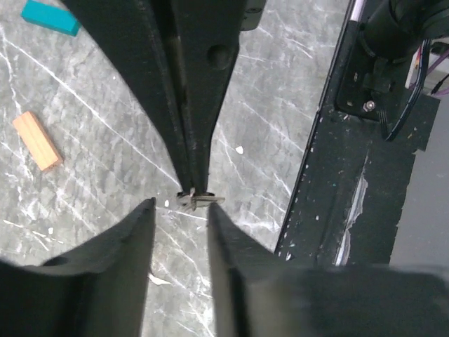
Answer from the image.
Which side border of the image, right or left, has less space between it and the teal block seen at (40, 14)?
Left
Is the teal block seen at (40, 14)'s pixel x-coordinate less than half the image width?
Yes
